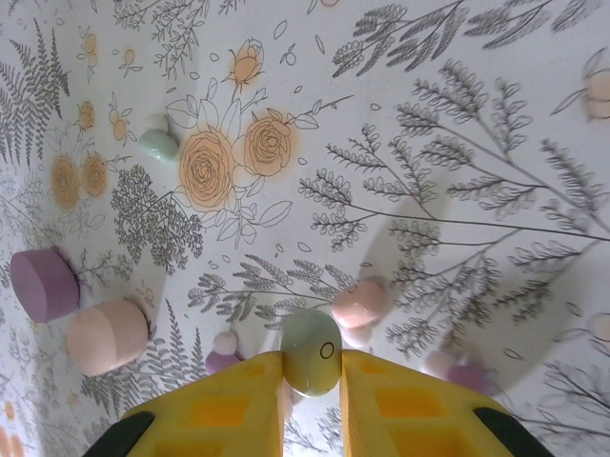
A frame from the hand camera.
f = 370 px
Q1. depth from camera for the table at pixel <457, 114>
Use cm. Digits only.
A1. 12.4

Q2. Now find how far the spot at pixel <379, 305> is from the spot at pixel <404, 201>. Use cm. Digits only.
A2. 3.9

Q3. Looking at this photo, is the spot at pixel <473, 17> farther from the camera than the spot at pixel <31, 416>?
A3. no

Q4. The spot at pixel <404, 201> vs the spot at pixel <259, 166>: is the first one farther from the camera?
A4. no

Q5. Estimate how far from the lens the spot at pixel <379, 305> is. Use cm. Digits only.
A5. 13.8

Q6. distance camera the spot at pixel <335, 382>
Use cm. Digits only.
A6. 8.8

